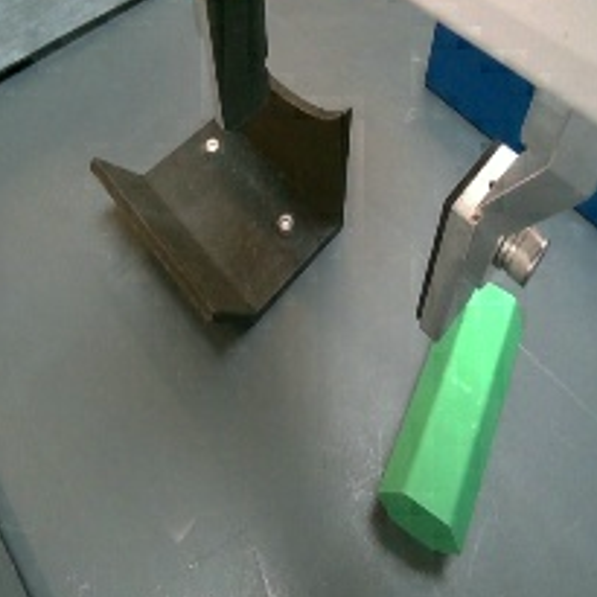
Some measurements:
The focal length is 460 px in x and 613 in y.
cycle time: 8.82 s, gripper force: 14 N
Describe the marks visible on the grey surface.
The grey surface has a few faint, light scratches and scuffs.
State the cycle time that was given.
8.82 s
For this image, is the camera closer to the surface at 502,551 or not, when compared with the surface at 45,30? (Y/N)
Y.
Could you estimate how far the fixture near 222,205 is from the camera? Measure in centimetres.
30.3
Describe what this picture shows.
A green faceted bar-like object lies on a grey surface beside a metal bracket, with a dark angled cradle-like piece held by two screws to the left and something blue in the background.
